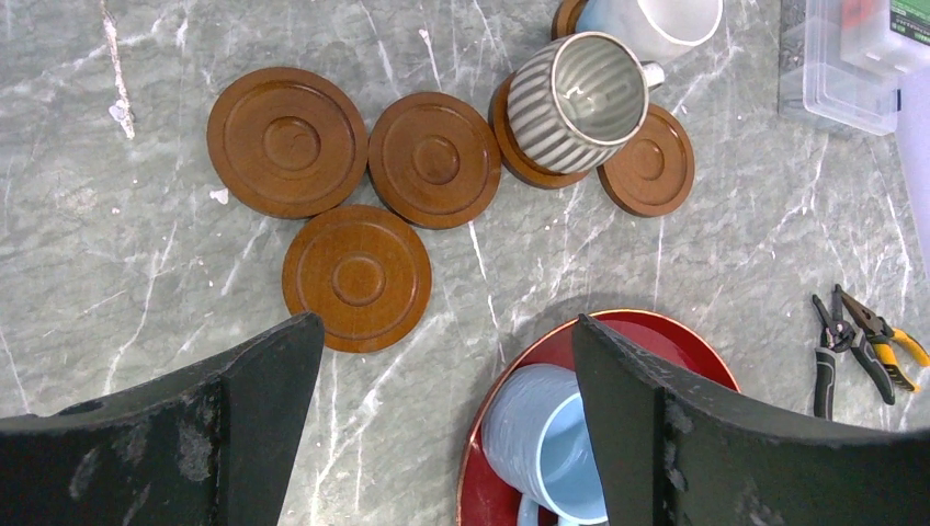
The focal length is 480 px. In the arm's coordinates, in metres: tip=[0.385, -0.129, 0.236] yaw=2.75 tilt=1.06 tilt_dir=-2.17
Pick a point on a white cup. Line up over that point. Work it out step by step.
White cup: at (664, 27)
Going straight down, the gripper lands at: (354, 324)
Offset right in the picture ~ 0.222 m
Offset up in the picture ~ 0.239 m
Picture right, in the arm's axes = (cos(yaw), sin(yaw)) = (cos(2.75), sin(2.75)) = (-0.924, 0.382)
Picture up, in the arm's axes = (-sin(yaw), cos(yaw)) = (-0.382, -0.924)
Move = offset right * picture right + offset up * picture up = 0.222 * (-0.924, 0.382) + 0.239 * (-0.382, -0.924) = (-0.296, -0.136) m
Goal = tip + move = (0.385, -0.129) + (-0.296, -0.136) = (0.089, -0.265) m
Length of the move = sqrt((-0.296)**2 + (-0.136)**2) = 0.326 m
Lined up before moving (within 0.02 m)? 0.326 >= 0.02, so no
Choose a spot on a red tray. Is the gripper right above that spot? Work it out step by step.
Red tray: at (489, 499)
Going straight down, the gripper lands at: (354, 324)
Offset right in the picture ~ 0.110 m
Offset up in the picture ~ -0.134 m
Picture right, in the arm's axes = (cos(yaw), sin(yaw)) = (cos(2.75), sin(2.75)) = (-0.924, 0.382)
Picture up, in the arm's axes = (-sin(yaw), cos(yaw)) = (-0.382, -0.924)
Move = offset right * picture right + offset up * picture up = 0.110 * (-0.924, 0.382) + (-0.134) * (-0.382, -0.924) = (-0.050, 0.166) m
Goal = tip + move = (0.385, -0.129) + (-0.050, 0.166) = (0.335, 0.037) m
Length of the move = sqrt((-0.050)**2 + 0.166**2) = 0.173 m
Lined up (within 0.02 m)? 0.173 >= 0.02, so no
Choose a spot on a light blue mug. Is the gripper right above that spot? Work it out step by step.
Light blue mug: at (534, 427)
Going straight down, the gripper lands at: (354, 324)
Offset right in the picture ~ 0.110 m
Offset up in the picture ~ -0.066 m
Picture right, in the arm's axes = (cos(yaw), sin(yaw)) = (cos(2.75), sin(2.75)) = (-0.924, 0.382)
Picture up, in the arm's axes = (-sin(yaw), cos(yaw)) = (-0.382, -0.924)
Move = offset right * picture right + offset up * picture up = 0.110 * (-0.924, 0.382) + (-0.066) * (-0.382, -0.924) = (-0.076, 0.103) m
Goal = tip + move = (0.385, -0.129) + (-0.076, 0.103) = (0.309, -0.026) m
Length of the move = sqrt((-0.076)**2 + 0.103**2) = 0.128 m
Lined up (within 0.02 m)? 0.128 >= 0.02, so no
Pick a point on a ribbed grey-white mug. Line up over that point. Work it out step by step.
Ribbed grey-white mug: at (582, 84)
Going straight down, the gripper lands at: (354, 324)
Offset right in the picture ~ 0.168 m
Offset up in the picture ~ 0.196 m
Picture right, in the arm's axes = (cos(yaw), sin(yaw)) = (cos(2.75), sin(2.75)) = (-0.924, 0.382)
Picture up, in the arm's axes = (-sin(yaw), cos(yaw)) = (-0.382, -0.924)
Move = offset right * picture right + offset up * picture up = 0.168 * (-0.924, 0.382) + 0.196 * (-0.382, -0.924) = (-0.230, -0.117) m
Goal = tip + move = (0.385, -0.129) + (-0.230, -0.117) = (0.155, -0.246) m
Length of the move = sqrt((-0.230)**2 + (-0.117)**2) = 0.258 m
Lined up before moving (within 0.02 m)? 0.258 >= 0.02, so no
